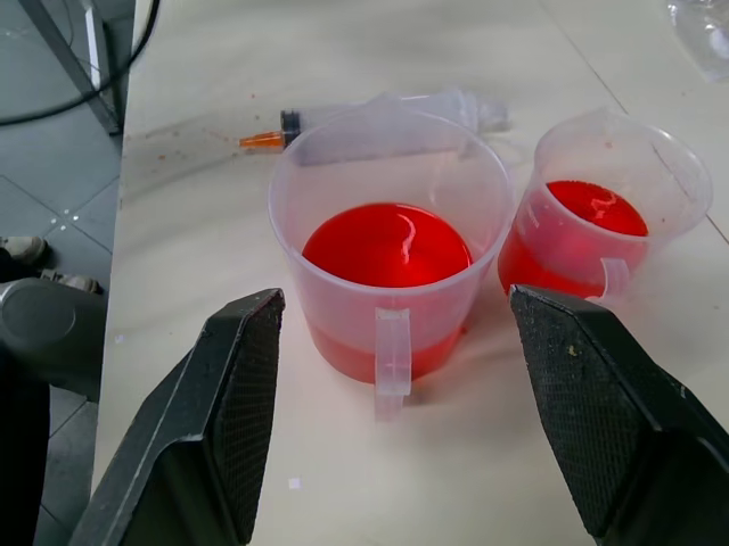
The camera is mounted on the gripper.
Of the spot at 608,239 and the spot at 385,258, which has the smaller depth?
the spot at 608,239
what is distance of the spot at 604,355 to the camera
approx. 6.7 cm
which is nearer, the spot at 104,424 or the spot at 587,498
the spot at 587,498
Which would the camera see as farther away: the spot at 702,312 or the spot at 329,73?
the spot at 329,73
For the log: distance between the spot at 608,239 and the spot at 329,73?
approx. 26.3 cm
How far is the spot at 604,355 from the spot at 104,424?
approx. 24.2 cm
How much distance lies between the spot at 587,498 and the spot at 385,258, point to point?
approx. 16.8 cm
